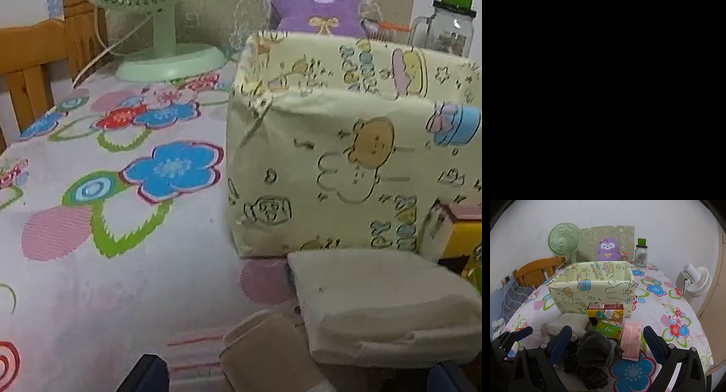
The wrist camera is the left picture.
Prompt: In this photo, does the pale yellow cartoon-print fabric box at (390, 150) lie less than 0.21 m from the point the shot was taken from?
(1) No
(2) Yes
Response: 2

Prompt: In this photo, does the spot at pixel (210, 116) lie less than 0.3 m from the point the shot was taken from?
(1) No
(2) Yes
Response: 1

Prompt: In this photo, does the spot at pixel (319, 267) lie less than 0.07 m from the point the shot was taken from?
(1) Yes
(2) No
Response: 2

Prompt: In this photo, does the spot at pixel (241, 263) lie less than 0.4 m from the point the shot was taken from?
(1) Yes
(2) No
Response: 1

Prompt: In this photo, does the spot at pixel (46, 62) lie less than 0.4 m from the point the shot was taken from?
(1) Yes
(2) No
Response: 2

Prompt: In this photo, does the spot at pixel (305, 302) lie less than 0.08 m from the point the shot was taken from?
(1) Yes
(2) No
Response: 2

